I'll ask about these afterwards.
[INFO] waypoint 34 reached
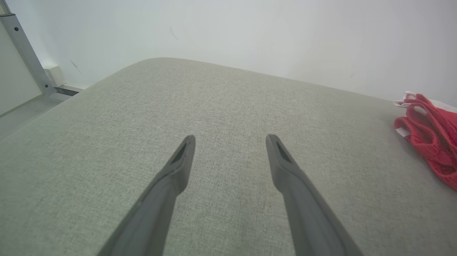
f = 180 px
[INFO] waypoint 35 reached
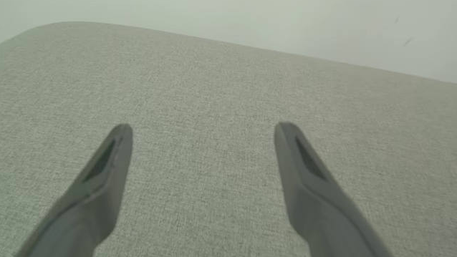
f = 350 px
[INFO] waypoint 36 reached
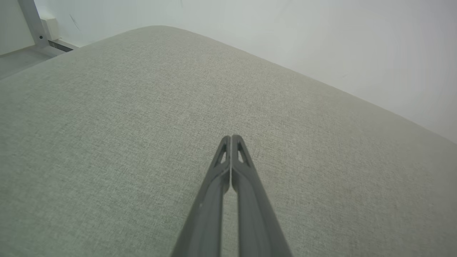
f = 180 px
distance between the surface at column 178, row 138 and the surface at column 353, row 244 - 20.2 centimeters
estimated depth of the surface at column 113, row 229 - 12.6 centimeters
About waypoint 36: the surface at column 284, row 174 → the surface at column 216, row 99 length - 13.1 centimeters
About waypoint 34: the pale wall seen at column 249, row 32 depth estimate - 51.4 centimeters
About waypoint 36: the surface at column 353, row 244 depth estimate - 16.0 centimeters
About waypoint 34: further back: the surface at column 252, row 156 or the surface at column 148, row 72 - the surface at column 148, row 72
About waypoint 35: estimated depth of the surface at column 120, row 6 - 63.9 centimeters
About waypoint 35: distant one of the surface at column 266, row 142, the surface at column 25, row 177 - the surface at column 266, row 142
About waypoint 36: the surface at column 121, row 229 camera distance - 12.7 centimeters
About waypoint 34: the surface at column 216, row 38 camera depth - 54.1 centimeters
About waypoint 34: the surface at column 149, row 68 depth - 36.8 centimeters
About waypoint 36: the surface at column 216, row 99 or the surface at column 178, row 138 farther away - the surface at column 216, row 99
